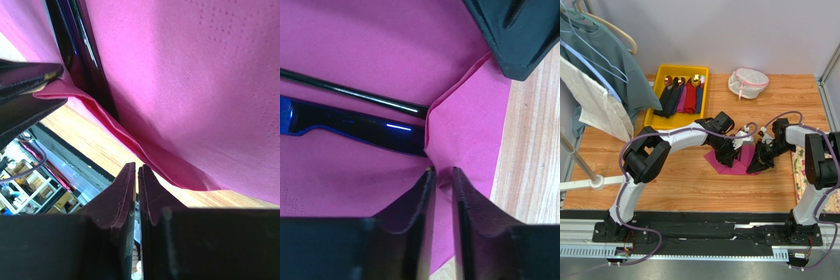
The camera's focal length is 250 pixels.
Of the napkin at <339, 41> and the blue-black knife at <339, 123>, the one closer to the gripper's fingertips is the blue-black knife.
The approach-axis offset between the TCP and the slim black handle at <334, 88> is 2.3 cm.
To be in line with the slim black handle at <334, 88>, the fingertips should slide 5.7 cm to the left.
